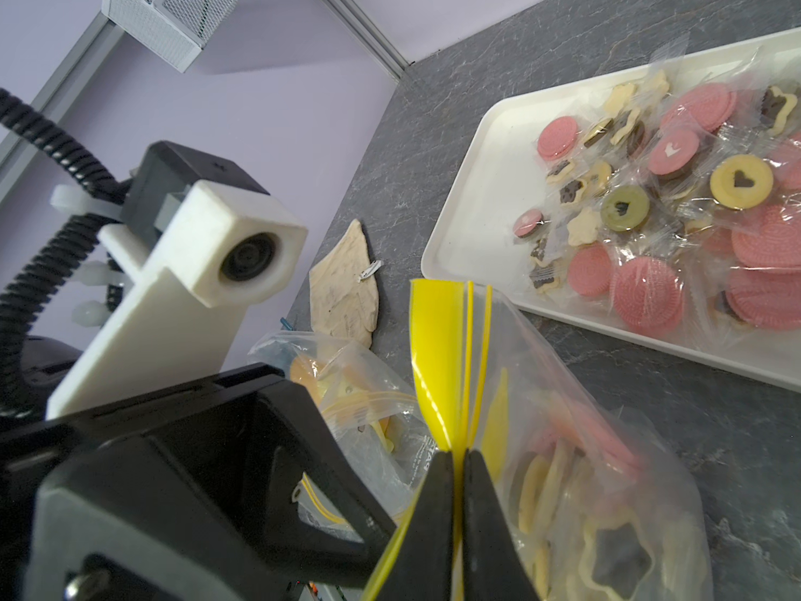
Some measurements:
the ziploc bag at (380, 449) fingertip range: 30.0 cm
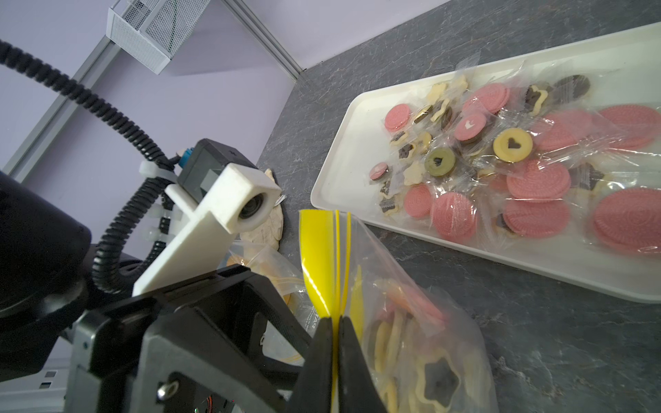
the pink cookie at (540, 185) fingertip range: 22.0 cm
